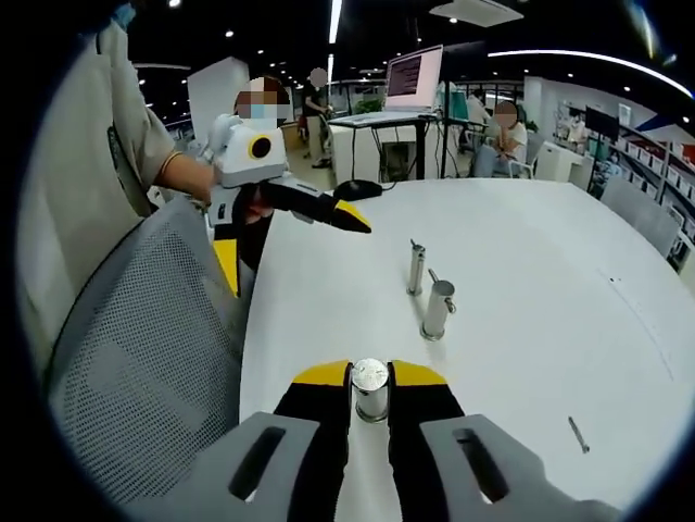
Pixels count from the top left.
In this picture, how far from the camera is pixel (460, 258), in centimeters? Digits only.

31.1

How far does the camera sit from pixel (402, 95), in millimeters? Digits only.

649

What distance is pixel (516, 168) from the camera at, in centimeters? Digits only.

163.3

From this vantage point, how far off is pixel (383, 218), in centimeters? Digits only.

41.6

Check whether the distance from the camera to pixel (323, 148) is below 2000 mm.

No

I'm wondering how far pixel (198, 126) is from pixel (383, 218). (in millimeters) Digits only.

4871

